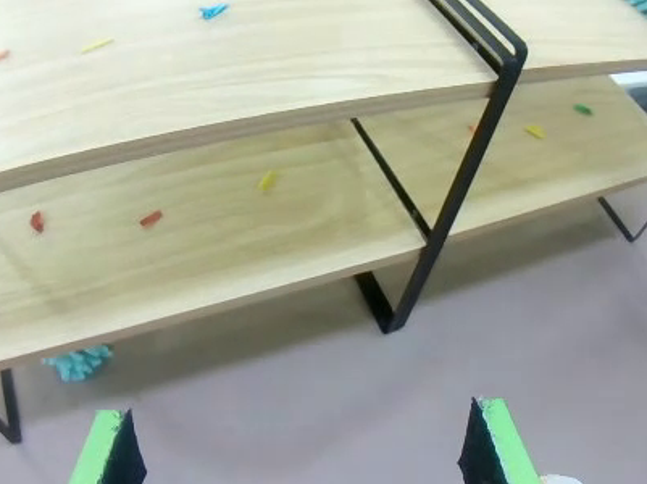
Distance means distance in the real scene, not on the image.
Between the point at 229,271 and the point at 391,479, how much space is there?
258mm

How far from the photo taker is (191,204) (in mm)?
477

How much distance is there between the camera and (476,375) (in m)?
0.594

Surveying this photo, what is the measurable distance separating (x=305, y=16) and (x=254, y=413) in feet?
1.184

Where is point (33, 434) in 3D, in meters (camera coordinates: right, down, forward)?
(-0.262, 0.175, 0.466)

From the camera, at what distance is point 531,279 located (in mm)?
683

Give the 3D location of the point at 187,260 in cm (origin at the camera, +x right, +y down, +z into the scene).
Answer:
(-10.4, 1.4, 44.2)

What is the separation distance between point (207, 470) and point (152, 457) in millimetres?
52

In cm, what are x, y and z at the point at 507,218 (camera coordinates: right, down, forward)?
(18.6, -2.4, 57.2)

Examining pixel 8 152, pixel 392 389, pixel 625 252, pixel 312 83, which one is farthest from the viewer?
pixel 625 252

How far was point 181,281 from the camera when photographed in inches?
16.91

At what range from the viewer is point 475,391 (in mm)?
582

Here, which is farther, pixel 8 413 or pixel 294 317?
pixel 294 317

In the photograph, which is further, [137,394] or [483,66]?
[137,394]

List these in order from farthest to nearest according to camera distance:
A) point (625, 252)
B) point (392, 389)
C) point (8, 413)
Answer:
point (625, 252)
point (392, 389)
point (8, 413)

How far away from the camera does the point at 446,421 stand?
22.08 inches

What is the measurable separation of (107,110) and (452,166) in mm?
361

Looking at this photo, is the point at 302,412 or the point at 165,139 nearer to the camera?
the point at 165,139

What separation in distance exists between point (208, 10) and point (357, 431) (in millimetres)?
398

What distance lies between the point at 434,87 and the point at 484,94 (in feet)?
0.144

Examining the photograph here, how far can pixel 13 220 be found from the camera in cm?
43.0

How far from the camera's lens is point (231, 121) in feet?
1.010

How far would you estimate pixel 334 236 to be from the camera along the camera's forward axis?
0.486 meters
